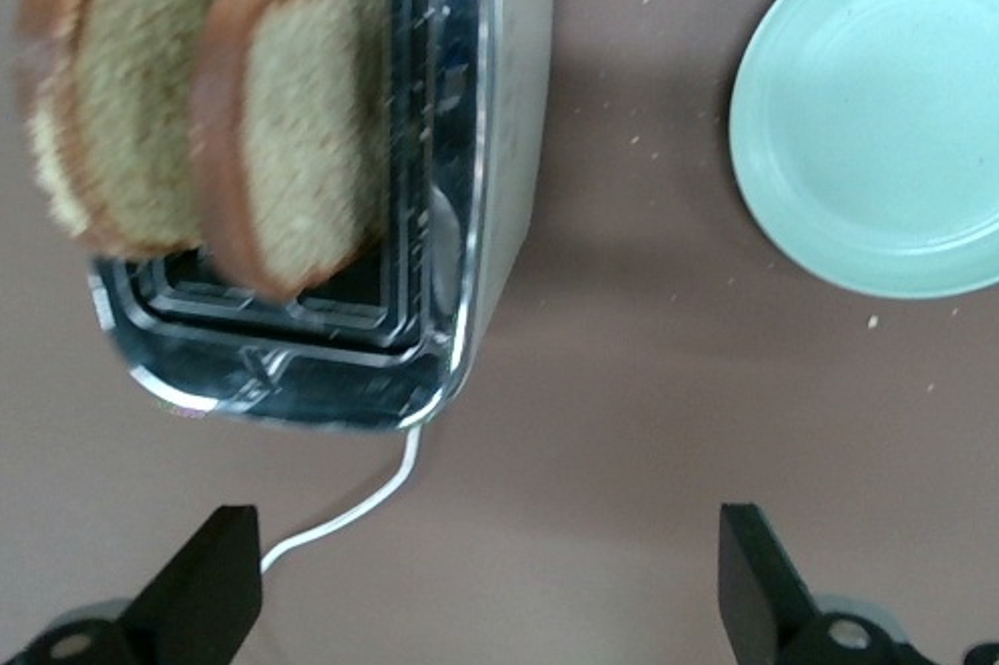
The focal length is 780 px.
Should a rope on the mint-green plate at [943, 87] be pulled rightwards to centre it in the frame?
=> no
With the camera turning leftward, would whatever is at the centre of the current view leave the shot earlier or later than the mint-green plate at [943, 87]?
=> later
